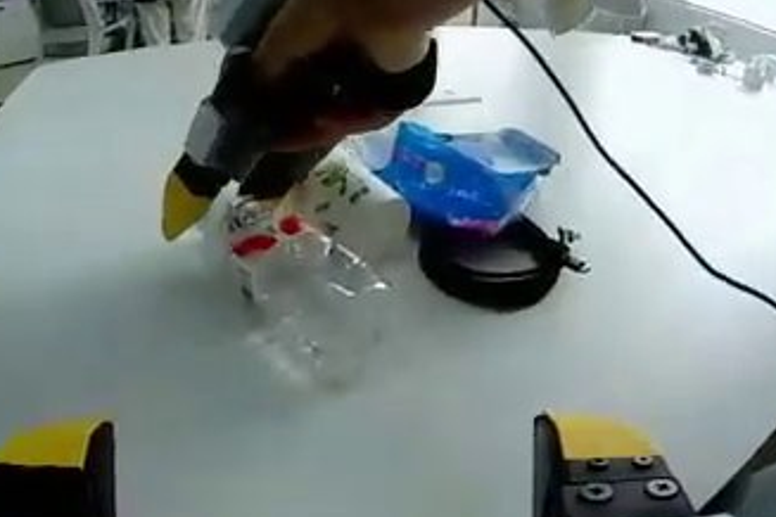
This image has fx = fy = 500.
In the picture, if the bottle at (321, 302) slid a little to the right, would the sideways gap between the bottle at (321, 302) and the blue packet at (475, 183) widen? No
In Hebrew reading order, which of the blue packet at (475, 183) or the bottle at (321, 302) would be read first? The blue packet
